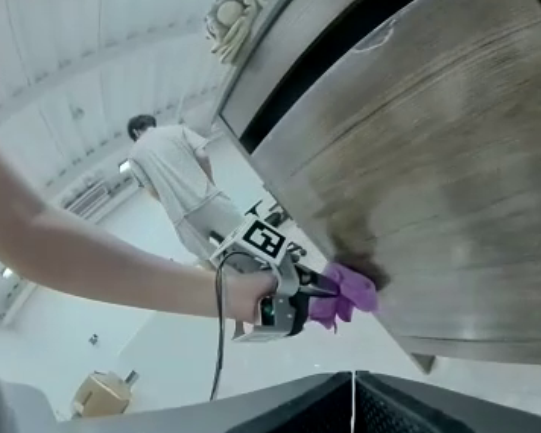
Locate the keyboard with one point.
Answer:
I'd need a view that shows the keyboard, and this one doesn't.
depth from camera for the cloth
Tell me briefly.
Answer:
35 cm.
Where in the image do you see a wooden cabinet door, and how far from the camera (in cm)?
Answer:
(473, 163), 15 cm
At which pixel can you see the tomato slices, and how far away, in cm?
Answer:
I can't spot any tomato slices.
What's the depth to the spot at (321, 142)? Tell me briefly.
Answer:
Its depth is about 26 cm.
